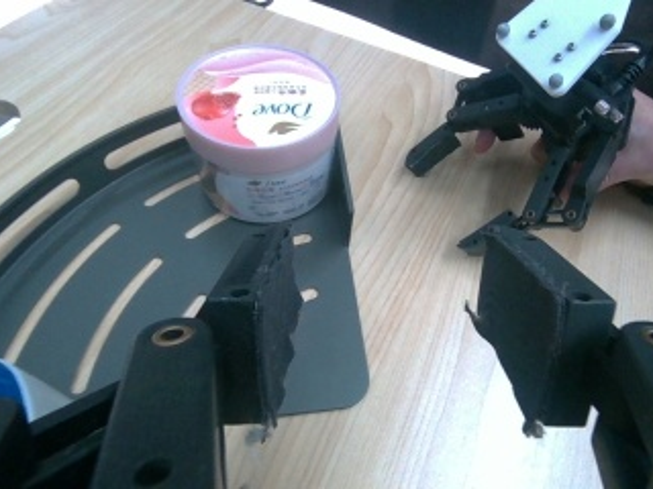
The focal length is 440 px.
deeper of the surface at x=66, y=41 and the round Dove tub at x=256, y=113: the surface at x=66, y=41
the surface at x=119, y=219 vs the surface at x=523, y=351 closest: the surface at x=523, y=351
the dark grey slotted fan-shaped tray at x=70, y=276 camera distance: 0.273 m
